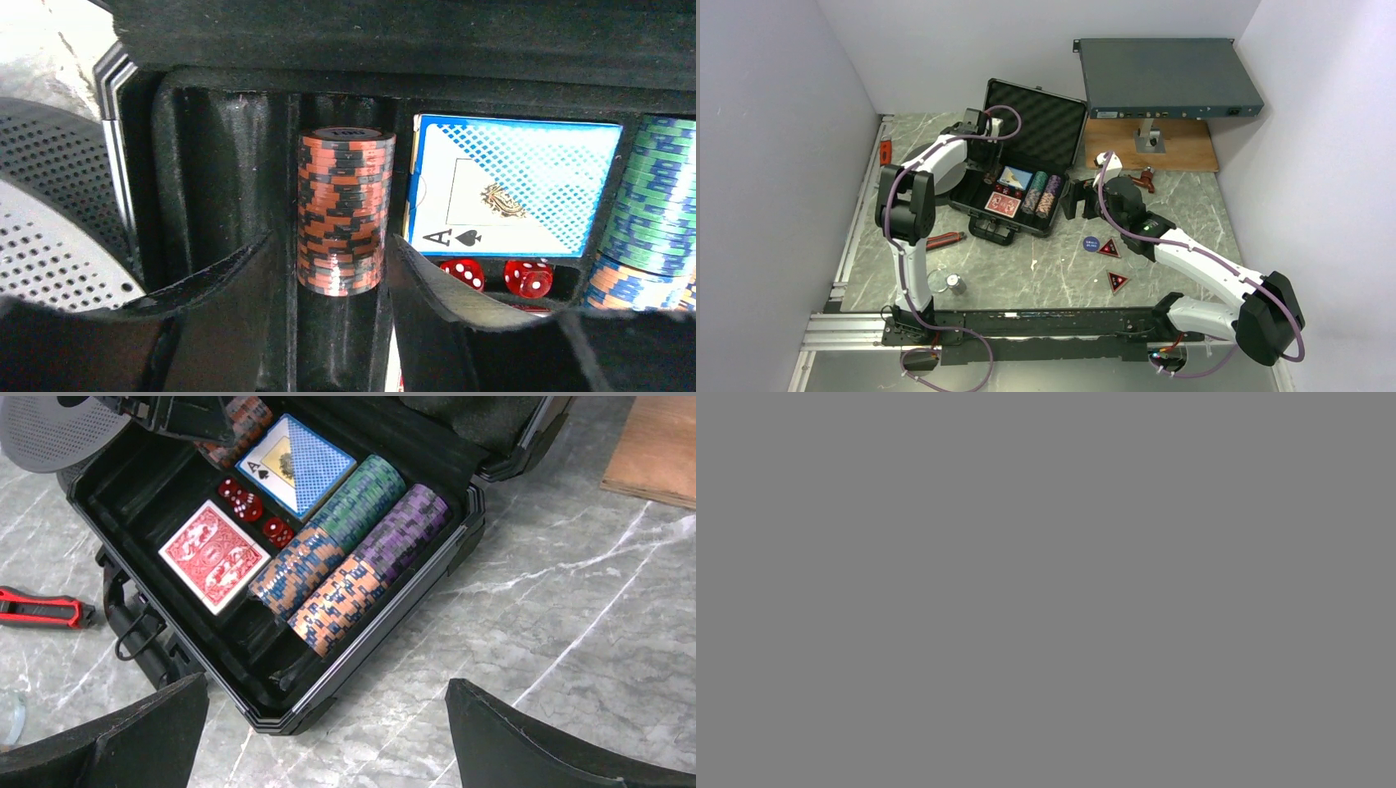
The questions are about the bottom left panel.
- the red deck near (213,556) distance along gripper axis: 198mm
